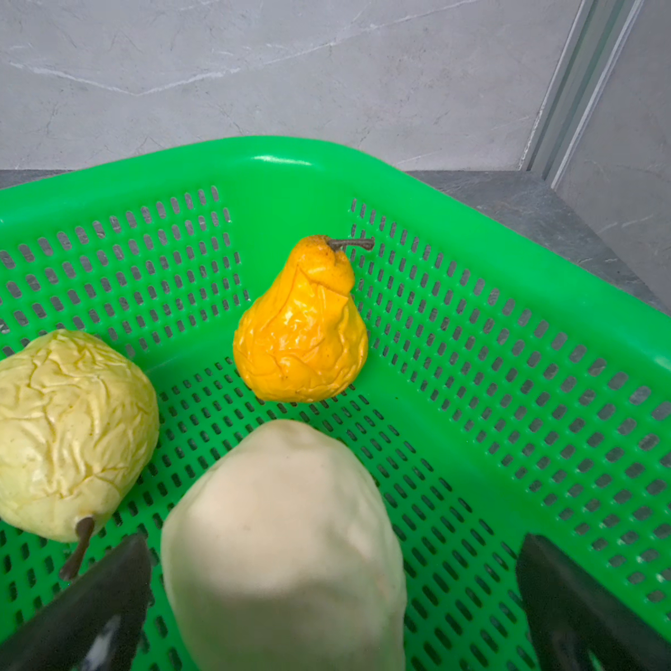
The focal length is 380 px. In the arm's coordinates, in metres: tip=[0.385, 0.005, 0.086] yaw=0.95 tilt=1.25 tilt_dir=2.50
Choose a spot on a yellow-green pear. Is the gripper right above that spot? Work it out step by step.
Yellow-green pear: at (55, 432)
Where the gripper would land: (343, 560)
Error right in the picture ≈ -0.097 m
Error up in the picture ≈ 0.035 m
Picture right, in the arm's axes = (cos(yaw), sin(yaw)) = (cos(0.95), sin(0.95)) = (0.582, 0.813)
Picture up, in the arm's axes = (-sin(yaw), cos(yaw)) = (-0.813, 0.582)
Move = error right × picture right + error up × picture up = -0.097 × (0.582, 0.813) + 0.035 × (-0.813, 0.582) = (-0.085, -0.058) m
New position = tip + move = (0.385, 0.005) + (-0.085, -0.058) = (0.300, -0.053) m
Length of the move = √((-0.085)² + (-0.058)²) = 0.103 m
Lined up (within 0.02 m)? 0.103 ≥ 0.02, so no
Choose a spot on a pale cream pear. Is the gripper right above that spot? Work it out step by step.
Pale cream pear: at (284, 534)
Where the gripper would land: (343, 560)
Error right in the picture ≈ -0.016 m
Error up in the picture ≈ 0.003 m
Picture right, in the arm's axes = (cos(yaw), sin(yaw)) = (cos(0.95), sin(0.95)) = (0.582, 0.813)
Picture up, in the arm's axes = (-sin(yaw), cos(yaw)) = (-0.813, 0.582)
Move = error right × picture right + error up × picture up = -0.016 × (0.582, 0.813) + 0.003 × (-0.813, 0.582) = (-0.012, -0.011) m
New position = tip + move = (0.385, 0.005) + (-0.012, -0.011) = (0.373, -0.006) m
Length of the move = √((-0.012)² + (-0.011)²) = 0.016 m
Lined up (within 0.02 m)? 0.016 < 0.02, so yes
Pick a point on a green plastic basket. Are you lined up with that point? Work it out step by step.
Green plastic basket: at (580, 407)
Where the gripper would land: (343, 560)
Error right in the picture ≈ 0.089 m
Error up in the picture ≈ 0.050 m
Picture right, in the arm's axes = (cos(yaw), sin(yaw)) = (cos(0.95), sin(0.95)) = (0.582, 0.813)
Picture up, in the arm's axes = (-sin(yaw), cos(yaw)) = (-0.813, 0.582)
Move = error right × picture right + error up × picture up = 0.089 × (0.582, 0.813) + 0.050 × (-0.813, 0.582) = (0.011, 0.101) m
New position = tip + move = (0.385, 0.005) + (0.011, 0.101) = (0.396, 0.106) m
Length of the move = √(0.011² + 0.101²) = 0.102 m
Lined up (within 0.02 m)? 0.102 ≥ 0.02, so no
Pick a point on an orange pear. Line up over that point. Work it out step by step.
Orange pear: at (301, 343)
Where the gripper would land: (343, 560)
Error right in the picture ≈ -0.019 m
Error up in the picture ≈ 0.086 m
Picture right, in the arm's axes = (cos(yaw), sin(yaw)) = (cos(0.95), sin(0.95)) = (0.582, 0.813)
Picture up, in the arm's axes = (-sin(yaw), cos(yaw)) = (-0.813, 0.582)
Move = error right × picture right + error up × picture up = -0.019 × (0.582, 0.813) + 0.086 × (-0.813, 0.582) = (-0.081, 0.035) m
New position = tip + move = (0.385, 0.005) + (-0.081, 0.035) = (0.304, 0.040) m
Length of the move = √((-0.081)² + 0.035²) = 0.088 m
Lined up already (within 0.02 m)? 0.088 ≥ 0.02, so no
